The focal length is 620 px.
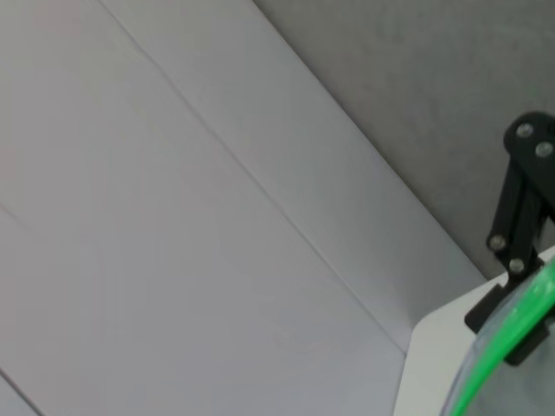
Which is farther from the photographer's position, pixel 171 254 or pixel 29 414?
pixel 171 254

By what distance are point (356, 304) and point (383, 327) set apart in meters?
0.050

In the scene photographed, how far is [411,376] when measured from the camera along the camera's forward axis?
0.739 metres

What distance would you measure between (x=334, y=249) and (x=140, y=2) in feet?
1.256

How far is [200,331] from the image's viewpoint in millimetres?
577

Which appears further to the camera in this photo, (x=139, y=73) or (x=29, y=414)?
(x=139, y=73)

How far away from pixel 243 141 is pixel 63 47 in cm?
23.3

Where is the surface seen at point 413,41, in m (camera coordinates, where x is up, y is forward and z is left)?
(0.233, 0.865, -0.189)

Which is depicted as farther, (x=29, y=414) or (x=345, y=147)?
(x=345, y=147)

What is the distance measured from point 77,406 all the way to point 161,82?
375 mm

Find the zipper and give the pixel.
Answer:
[499, 351]

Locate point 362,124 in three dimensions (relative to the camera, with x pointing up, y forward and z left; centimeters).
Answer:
(13.1, 96.5, -13.3)

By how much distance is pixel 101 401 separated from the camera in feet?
1.560

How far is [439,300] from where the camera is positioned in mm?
913

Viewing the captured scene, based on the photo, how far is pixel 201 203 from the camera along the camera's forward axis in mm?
657

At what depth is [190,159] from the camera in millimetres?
677

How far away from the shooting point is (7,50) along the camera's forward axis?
57.0 cm

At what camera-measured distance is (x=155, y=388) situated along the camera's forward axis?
0.514 metres
